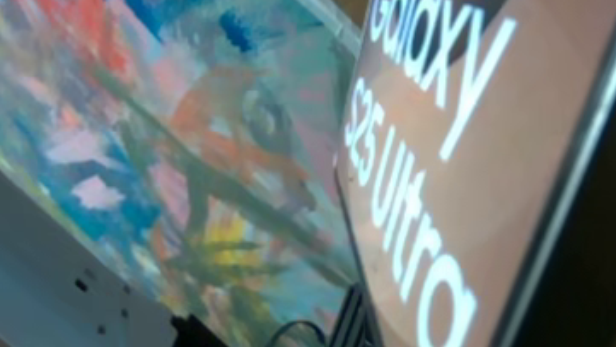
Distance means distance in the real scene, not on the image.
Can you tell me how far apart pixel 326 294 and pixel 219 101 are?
50.0 cm

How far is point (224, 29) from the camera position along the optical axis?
2.982 ft

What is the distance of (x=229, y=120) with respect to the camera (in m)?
1.023

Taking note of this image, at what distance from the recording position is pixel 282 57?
0.897 meters

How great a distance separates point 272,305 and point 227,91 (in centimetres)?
59.2

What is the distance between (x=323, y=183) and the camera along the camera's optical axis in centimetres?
102.7

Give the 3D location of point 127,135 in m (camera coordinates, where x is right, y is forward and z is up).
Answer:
(-0.354, 1.160, 0.072)

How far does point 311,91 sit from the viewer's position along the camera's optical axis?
91.3cm

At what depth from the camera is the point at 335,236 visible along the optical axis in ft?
3.625

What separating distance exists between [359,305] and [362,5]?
0.434 metres

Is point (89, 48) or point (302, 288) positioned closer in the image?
point (89, 48)

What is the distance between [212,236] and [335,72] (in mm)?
557

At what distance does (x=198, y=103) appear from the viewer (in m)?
1.029

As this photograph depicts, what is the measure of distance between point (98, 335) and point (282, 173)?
0.737 m

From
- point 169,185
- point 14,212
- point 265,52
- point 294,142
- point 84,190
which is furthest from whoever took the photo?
point 84,190

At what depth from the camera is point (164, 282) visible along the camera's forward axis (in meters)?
1.474

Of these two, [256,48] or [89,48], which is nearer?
[256,48]

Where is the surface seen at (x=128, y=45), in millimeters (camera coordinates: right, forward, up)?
(-301, 1007, 216)

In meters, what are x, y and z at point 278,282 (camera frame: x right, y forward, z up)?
(-0.064, 1.282, -0.253)

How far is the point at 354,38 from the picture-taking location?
0.812 metres

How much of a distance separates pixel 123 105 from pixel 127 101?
0.013m

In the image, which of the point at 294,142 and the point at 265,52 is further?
the point at 294,142

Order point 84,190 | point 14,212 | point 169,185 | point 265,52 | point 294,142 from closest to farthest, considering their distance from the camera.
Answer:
1. point 14,212
2. point 265,52
3. point 294,142
4. point 169,185
5. point 84,190
